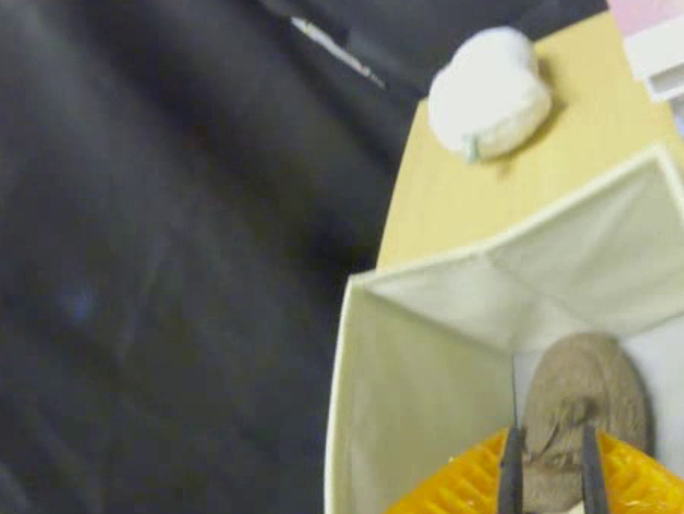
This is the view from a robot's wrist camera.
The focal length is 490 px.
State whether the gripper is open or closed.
The gripper is open, with a gap between its two fingers.
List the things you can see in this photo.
A cream fabric bin with a brown shoe in it, a white rounded bundle on a light wooden surface, dark fabric, a thin pale object, part of a pink and white object, and the gripper's orange fingers are in view.
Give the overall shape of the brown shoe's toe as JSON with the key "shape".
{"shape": "rounded"}
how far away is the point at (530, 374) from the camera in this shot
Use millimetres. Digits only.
361
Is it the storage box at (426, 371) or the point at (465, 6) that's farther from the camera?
point at (465, 6)
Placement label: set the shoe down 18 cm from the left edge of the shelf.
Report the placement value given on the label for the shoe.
The label says the shoe should go 18 cm from the left edge of the shelf.
